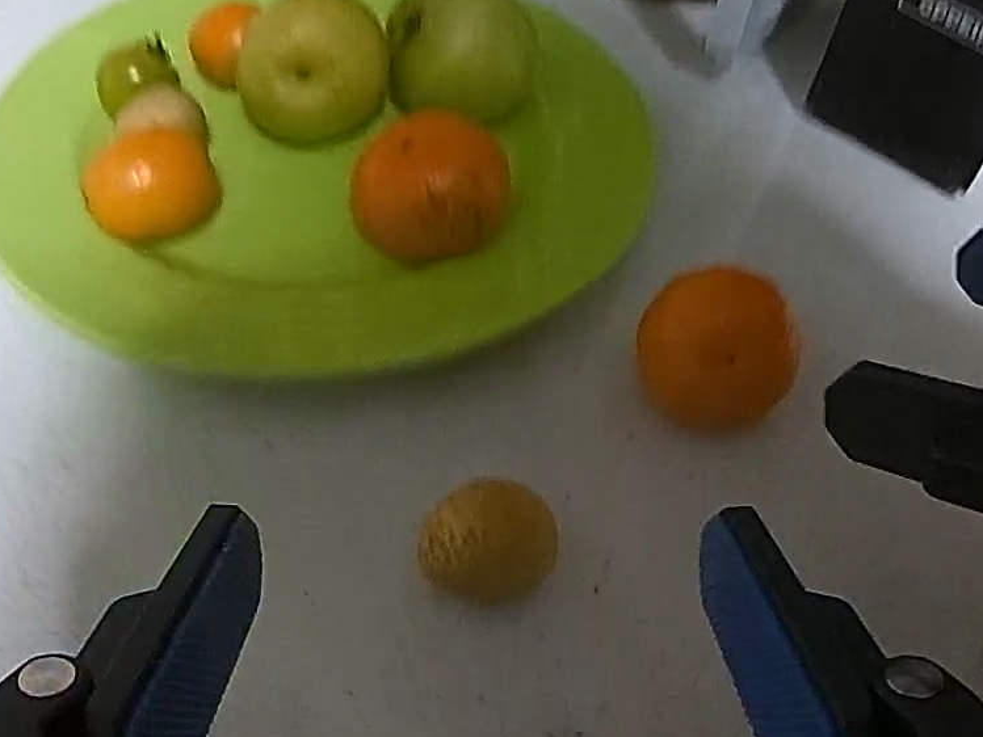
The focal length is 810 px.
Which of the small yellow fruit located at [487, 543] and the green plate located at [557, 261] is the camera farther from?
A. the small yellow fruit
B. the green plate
B. the green plate
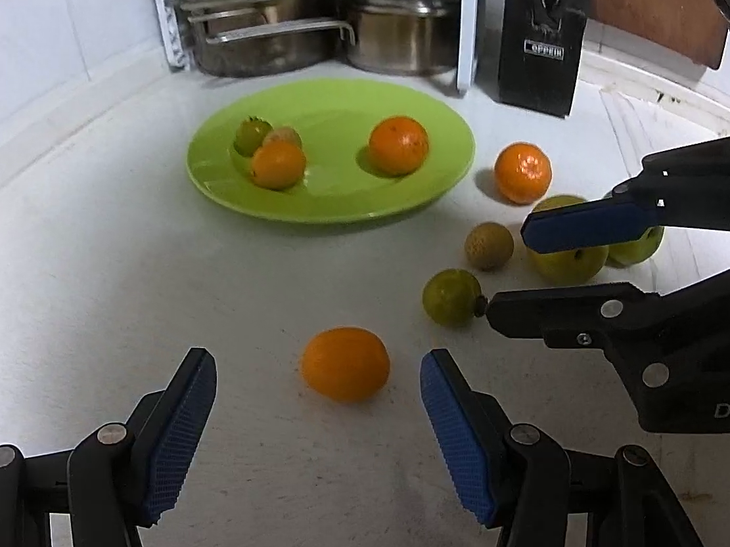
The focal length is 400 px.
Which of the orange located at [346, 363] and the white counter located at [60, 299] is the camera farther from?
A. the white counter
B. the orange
A. the white counter
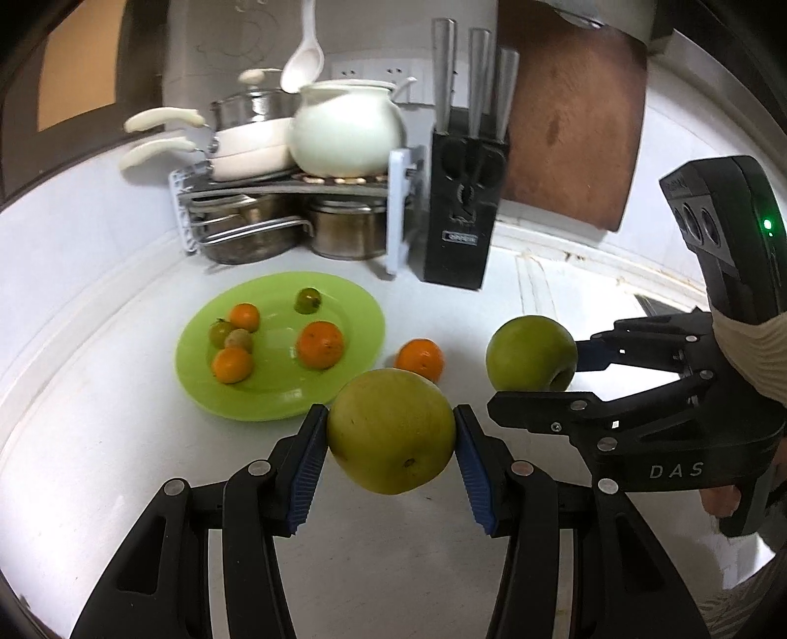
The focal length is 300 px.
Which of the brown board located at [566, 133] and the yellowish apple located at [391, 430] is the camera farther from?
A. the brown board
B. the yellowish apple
A. the brown board
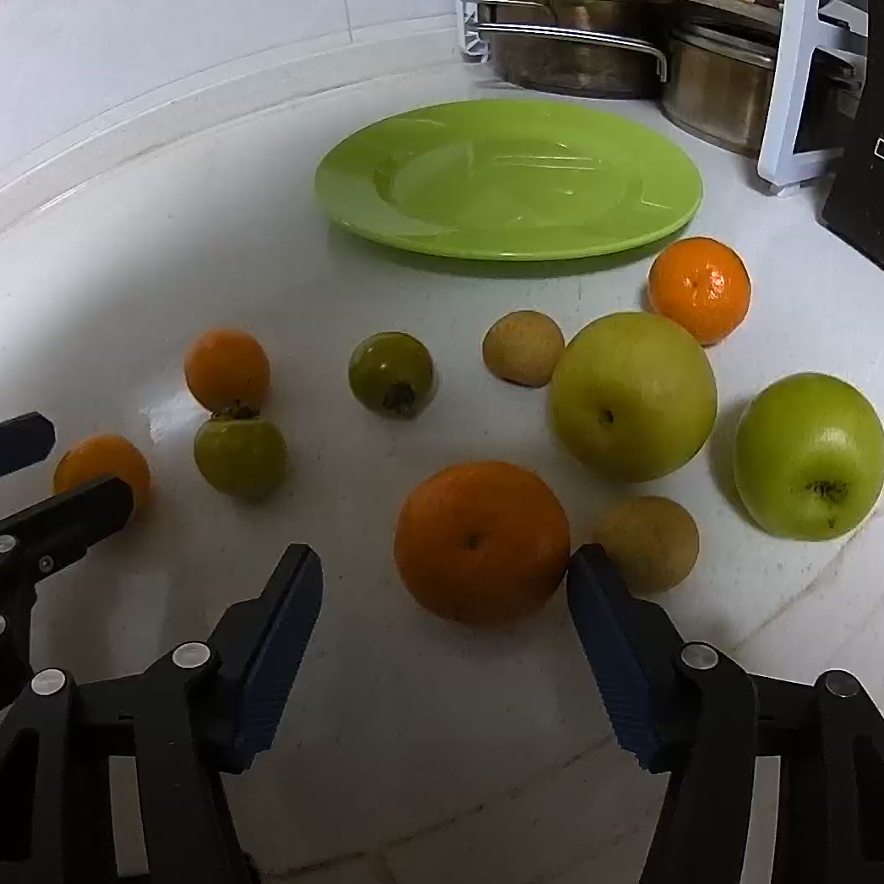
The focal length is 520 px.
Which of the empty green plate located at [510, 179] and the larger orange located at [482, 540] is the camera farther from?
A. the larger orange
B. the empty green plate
B. the empty green plate
